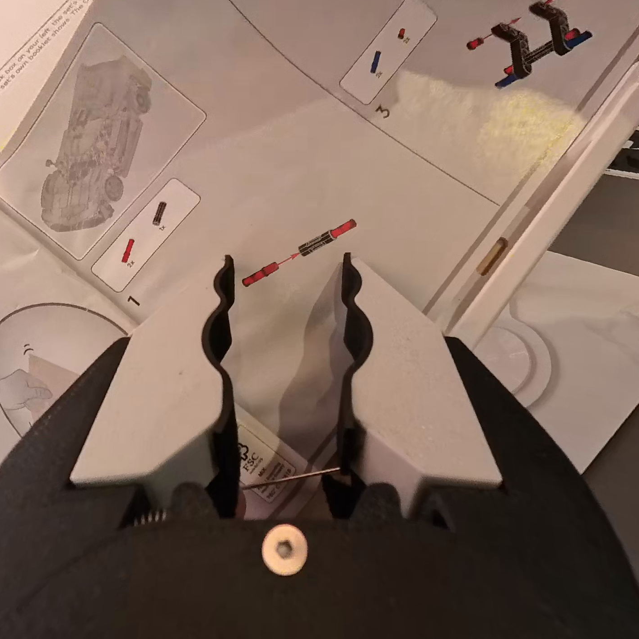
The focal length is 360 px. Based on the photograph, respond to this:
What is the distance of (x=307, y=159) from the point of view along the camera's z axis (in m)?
0.155

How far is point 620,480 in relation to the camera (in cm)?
24.3

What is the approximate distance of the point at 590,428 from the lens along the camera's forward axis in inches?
10.21

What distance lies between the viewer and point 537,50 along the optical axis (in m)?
0.164

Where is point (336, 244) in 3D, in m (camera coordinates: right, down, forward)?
(0.006, -0.032, 0.153)

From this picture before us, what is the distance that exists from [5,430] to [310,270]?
6.03 inches

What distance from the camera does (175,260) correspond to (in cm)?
14.7

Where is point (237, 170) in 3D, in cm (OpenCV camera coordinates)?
(-3.7, -6.5, 15.2)

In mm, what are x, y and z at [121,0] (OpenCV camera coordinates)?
(-86, -138, 141)

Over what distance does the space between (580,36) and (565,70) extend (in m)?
0.018

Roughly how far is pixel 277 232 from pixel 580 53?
153 mm

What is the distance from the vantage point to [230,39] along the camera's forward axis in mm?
154

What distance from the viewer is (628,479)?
9.52 inches

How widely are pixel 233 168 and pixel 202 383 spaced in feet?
0.360

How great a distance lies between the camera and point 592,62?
6.37 inches

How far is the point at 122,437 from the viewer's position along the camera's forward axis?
6.6 cm

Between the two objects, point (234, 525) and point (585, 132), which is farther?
point (585, 132)

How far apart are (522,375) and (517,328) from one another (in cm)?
4.0

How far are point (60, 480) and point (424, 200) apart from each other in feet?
0.500

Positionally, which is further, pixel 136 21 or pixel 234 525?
pixel 136 21
